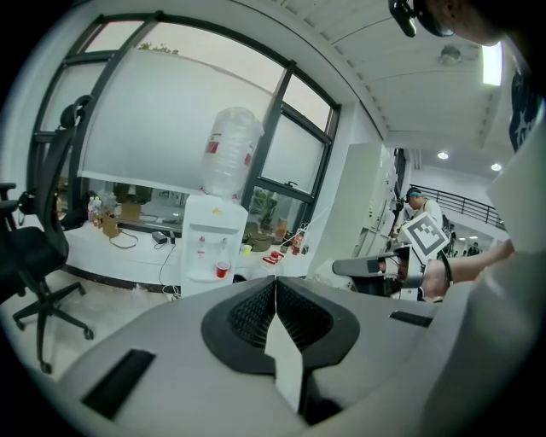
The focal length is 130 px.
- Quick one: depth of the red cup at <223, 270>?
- about 0.642 metres
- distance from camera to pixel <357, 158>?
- about 1.263 metres
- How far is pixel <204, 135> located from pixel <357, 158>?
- about 1.594 metres
